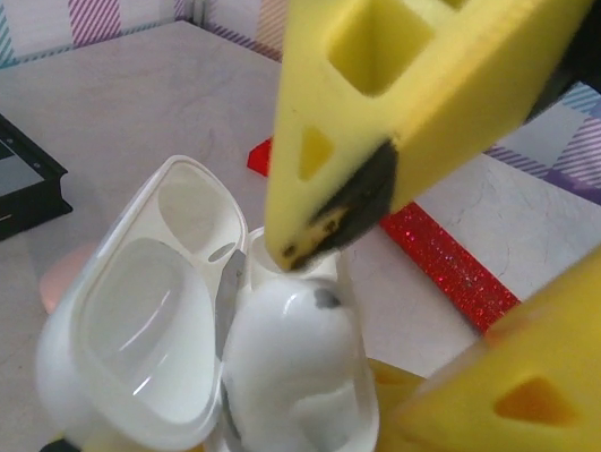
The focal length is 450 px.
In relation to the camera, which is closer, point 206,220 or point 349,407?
point 349,407

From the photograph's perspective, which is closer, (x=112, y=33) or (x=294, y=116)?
(x=294, y=116)

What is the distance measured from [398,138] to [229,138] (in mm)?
468

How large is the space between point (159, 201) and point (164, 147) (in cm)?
41.5

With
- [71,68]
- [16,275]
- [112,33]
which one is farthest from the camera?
[112,33]

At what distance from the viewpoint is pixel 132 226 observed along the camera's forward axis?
0.061 meters

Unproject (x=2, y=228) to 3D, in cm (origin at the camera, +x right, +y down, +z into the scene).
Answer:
(-22.0, 0.2, 32.2)

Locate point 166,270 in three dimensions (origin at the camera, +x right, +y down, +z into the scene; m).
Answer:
(-0.018, 0.006, 0.061)

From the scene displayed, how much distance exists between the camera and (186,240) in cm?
7.2

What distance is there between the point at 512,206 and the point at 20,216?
1.646 feet

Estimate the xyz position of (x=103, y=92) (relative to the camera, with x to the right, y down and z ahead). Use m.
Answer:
(-0.233, -0.158, 0.516)

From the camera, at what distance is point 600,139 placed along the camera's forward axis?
0.609 m

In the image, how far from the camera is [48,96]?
48.2cm

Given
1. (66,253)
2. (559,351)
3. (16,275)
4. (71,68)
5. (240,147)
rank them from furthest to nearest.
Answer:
(71,68) → (240,147) → (66,253) → (16,275) → (559,351)

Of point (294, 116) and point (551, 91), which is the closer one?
point (294, 116)

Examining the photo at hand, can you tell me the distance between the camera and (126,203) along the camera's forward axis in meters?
0.387

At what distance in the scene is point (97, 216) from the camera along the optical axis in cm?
36.8

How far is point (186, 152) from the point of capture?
46.3cm

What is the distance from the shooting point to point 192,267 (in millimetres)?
67

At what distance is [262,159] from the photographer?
1.497 feet

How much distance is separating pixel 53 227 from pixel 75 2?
15.36 inches

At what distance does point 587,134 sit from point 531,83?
0.665 m

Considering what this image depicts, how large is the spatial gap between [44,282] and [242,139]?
0.276 meters
